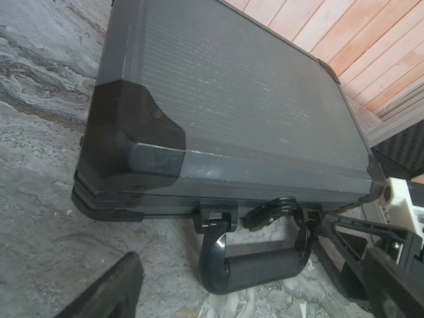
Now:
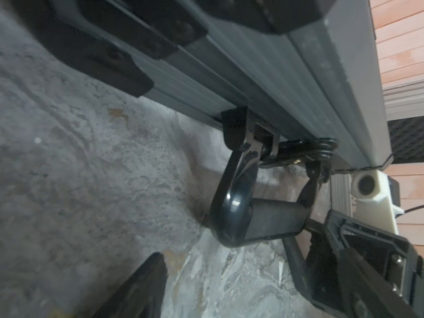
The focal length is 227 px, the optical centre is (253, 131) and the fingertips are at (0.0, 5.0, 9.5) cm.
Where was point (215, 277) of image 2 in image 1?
out of view
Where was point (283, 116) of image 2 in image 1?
[229, 199]
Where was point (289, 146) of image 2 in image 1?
[259, 211]
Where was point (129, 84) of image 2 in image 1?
[134, 218]
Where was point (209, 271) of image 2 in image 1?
out of view
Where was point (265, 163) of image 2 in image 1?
[249, 226]
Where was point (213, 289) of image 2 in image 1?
out of view
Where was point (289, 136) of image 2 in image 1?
[252, 205]
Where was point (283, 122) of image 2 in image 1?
[235, 201]
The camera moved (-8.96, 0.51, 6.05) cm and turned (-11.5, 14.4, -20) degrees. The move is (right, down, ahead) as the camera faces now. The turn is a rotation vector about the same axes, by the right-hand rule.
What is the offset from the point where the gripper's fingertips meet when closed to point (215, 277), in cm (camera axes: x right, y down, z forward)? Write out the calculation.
Match in image 1: out of view, so can't triangulate
Estimated depth ≈ 13.5 cm
Right of the camera ≈ -2.2 cm
Down from the camera ≈ 8.1 cm
Offset = (right, down, depth) - fingertips = (-2.2, 8.1, 13.5) - (0.0, 5.0, 9.5) = (-2.2, 3.1, 4.0) cm
Is that point where the fingertips would close? no
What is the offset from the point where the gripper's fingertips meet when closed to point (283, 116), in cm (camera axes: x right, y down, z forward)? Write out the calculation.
Match in image 1: (229, 199)
Lens distortion: small
Without the rotation = (229, 199) rotated by (11.5, -14.4, 20) degrees = (156, 133)
Shift in x = 156 - 283 = -127 px
Pixels from centre = 156 - 253 = -97 px
Depth = (focal length × move right - pixels from centre × move ahead) / shift = (227 × (-8.96) - (-97) × 6.05) / (-127) = (-2033.92 - (-586.85)) / (-127) = -1447.07 / (-127) = 11.4 cm
Right of the camera = (x - centre x) × depth / focal length = (283 - 253) × 11.4 / 227 = 1.5 cm
Down from the camera = (y - centre y) × depth / focal length = (116 - 131) × 11.4 / 227 = -0.8 cm
Offset = (right, down, depth) - fingertips = (1.5, -0.8, 11.4) - (0.0, 5.0, 9.5) = (1.5, -5.8, 1.9) cm
Is that point where the fingertips would close? no
